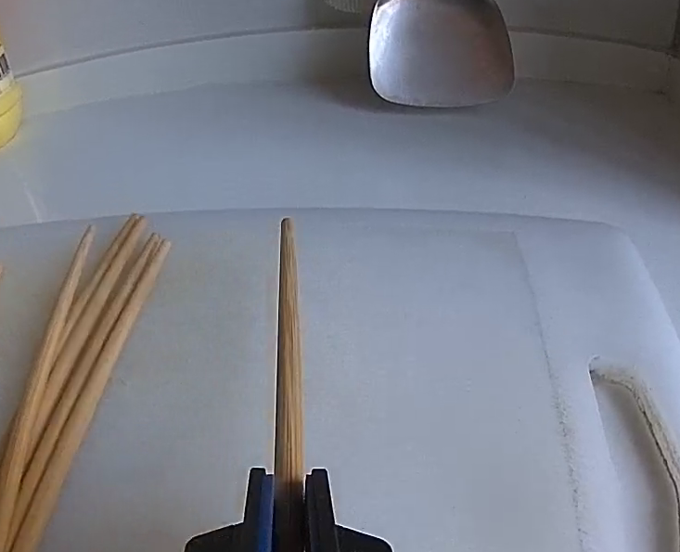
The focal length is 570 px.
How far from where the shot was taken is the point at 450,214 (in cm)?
25.8

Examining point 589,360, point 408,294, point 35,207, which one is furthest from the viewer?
point 35,207

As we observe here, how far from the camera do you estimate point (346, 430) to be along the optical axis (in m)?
0.17

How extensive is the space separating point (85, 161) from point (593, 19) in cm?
39.9

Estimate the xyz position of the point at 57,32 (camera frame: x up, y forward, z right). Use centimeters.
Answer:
(21.2, 40.3, -22.5)

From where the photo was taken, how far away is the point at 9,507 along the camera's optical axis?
138mm

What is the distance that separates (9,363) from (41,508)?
78 mm

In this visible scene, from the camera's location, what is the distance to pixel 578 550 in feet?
0.45

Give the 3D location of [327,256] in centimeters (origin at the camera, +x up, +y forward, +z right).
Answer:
(0.8, 23.6, -0.5)

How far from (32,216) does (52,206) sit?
1.4 centimetres

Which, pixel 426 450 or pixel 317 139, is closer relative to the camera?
pixel 426 450

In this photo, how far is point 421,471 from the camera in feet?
0.52

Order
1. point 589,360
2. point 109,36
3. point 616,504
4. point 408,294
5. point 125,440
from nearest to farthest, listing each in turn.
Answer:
point 616,504 < point 125,440 < point 589,360 < point 408,294 < point 109,36

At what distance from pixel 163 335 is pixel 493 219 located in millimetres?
152

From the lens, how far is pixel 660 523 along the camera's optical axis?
0.14 meters

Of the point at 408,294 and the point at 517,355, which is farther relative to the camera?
the point at 408,294

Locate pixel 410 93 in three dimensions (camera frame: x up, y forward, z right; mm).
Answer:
(120, 358, 47)

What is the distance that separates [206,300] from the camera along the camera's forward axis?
218 mm

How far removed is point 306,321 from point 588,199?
177 mm

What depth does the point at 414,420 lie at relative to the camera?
173 mm

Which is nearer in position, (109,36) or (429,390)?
(429,390)

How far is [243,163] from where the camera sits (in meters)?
0.32

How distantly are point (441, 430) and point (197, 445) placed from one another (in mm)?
76
